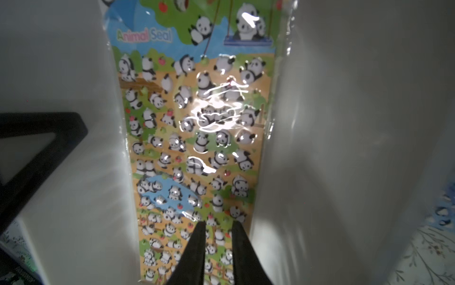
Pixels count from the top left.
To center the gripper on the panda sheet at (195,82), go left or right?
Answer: Left
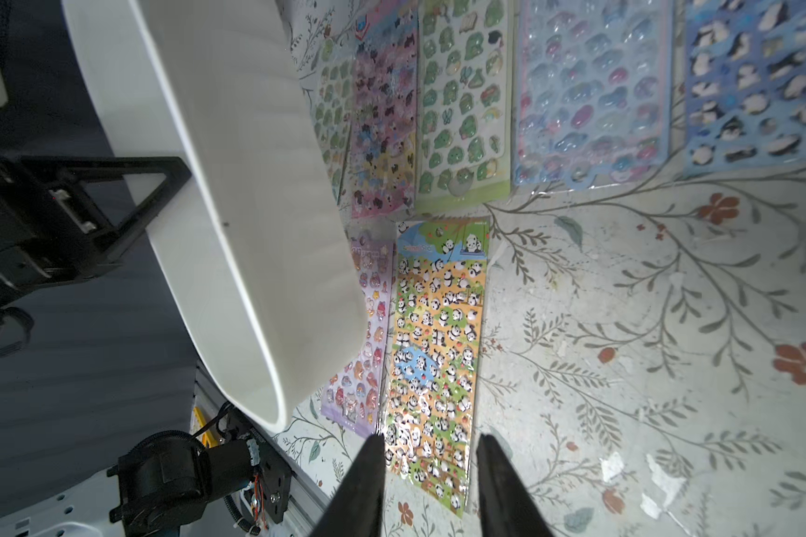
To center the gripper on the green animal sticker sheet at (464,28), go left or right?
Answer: Right
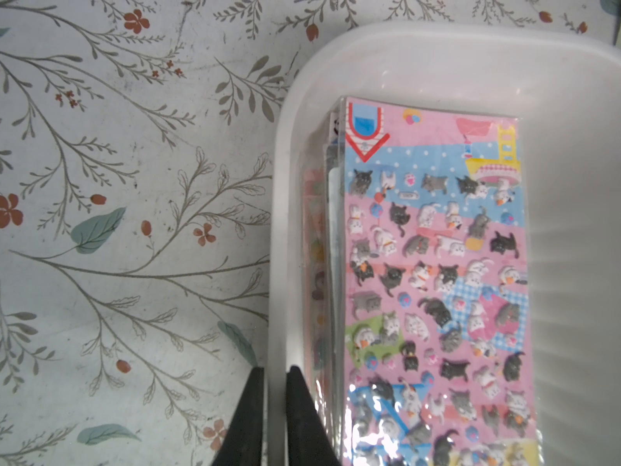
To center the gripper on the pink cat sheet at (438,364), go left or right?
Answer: Right
